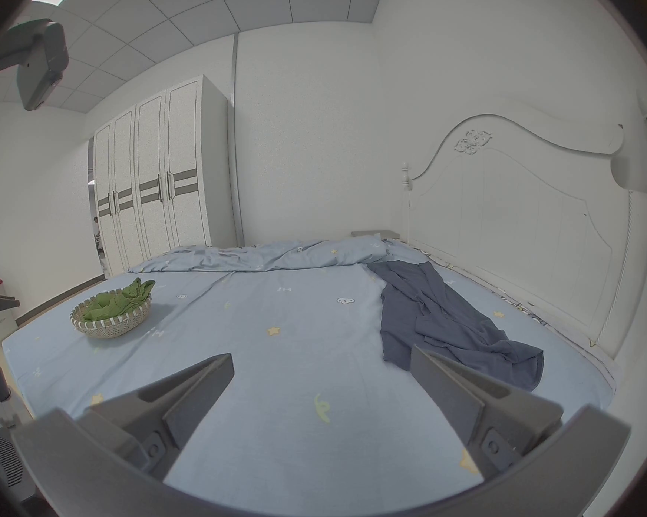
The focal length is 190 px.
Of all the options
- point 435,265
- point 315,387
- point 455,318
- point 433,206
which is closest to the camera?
point 315,387

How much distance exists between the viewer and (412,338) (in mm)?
364

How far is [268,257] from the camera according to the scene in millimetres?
928

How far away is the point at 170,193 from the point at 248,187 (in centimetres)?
75.2

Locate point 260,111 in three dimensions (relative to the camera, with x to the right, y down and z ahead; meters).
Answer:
(-0.625, -1.479, 1.584)

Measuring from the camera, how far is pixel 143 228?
4.477ft

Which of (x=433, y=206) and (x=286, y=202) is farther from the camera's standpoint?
(x=286, y=202)

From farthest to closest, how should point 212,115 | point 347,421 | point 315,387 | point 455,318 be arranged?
point 212,115, point 455,318, point 315,387, point 347,421

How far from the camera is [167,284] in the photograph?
723 millimetres

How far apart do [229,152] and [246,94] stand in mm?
649

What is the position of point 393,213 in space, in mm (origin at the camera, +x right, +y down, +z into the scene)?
(682, -434, 1788)

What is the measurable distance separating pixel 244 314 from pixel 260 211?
1561 mm

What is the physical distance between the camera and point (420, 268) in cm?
77.3

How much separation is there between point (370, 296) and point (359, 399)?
1.191 ft

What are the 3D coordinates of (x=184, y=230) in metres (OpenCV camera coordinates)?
(-1.173, -0.241, 1.392)

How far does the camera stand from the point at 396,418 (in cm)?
21.4

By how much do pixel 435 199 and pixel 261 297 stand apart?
38.89 inches

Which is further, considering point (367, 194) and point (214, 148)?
point (367, 194)

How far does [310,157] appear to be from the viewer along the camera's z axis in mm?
1735

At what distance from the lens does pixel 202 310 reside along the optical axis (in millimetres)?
525

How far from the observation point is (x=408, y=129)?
1168 millimetres

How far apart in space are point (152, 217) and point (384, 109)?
2458 mm

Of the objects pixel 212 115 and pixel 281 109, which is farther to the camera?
pixel 281 109
